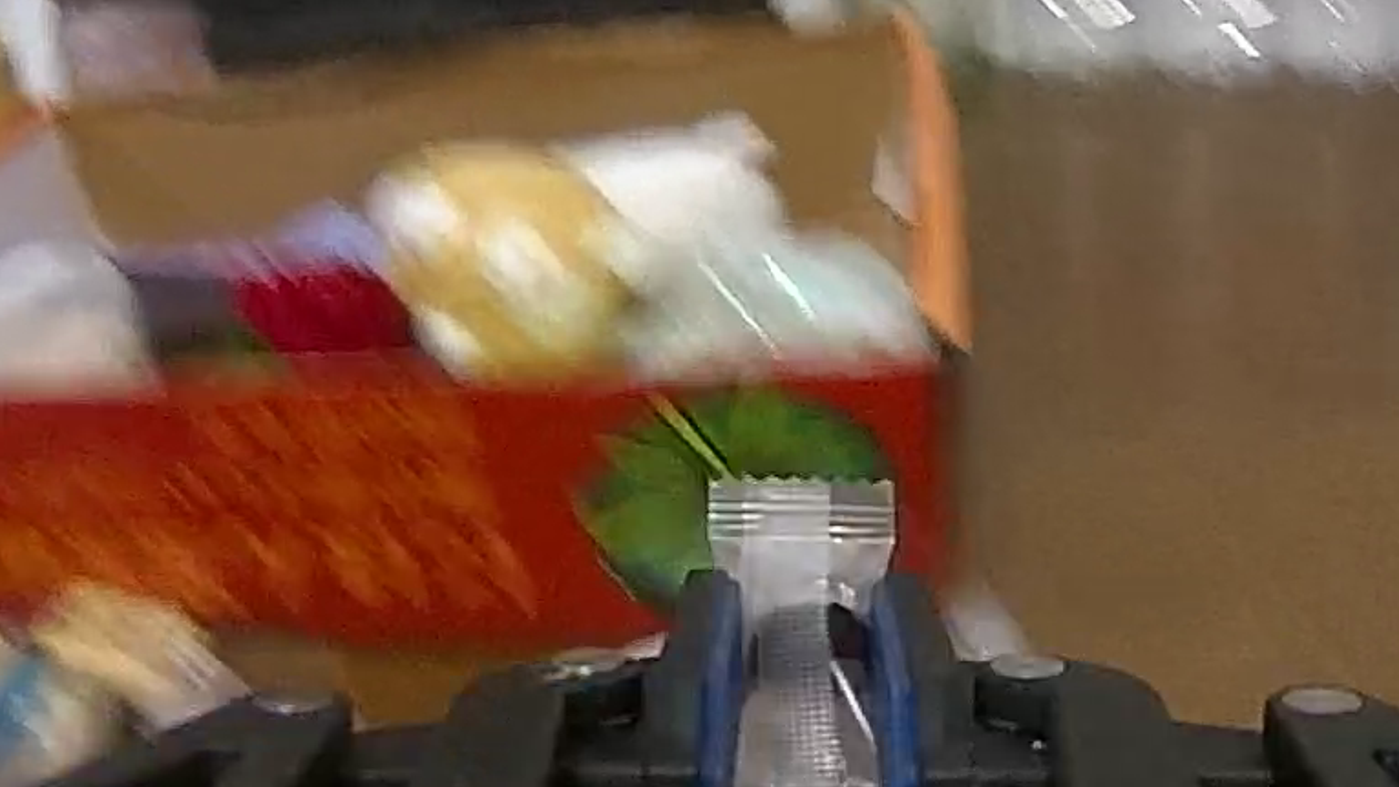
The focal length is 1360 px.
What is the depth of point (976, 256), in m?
0.440
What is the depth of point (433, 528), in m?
0.258
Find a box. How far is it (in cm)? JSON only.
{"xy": [368, 503], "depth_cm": 25.6}
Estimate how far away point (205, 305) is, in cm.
36.5
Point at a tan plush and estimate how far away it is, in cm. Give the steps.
Position in the image: (510, 263)
Opposite edges: (386, 271), (639, 246)
Size in pixels = √((639 − 386)² + (271 − 246)²) = 254 px
Real size ≈ 6.4 cm
Depth = focal length × real size ÷ size in pixels = 1360 × 6.4 ÷ 254 = 34.3 cm
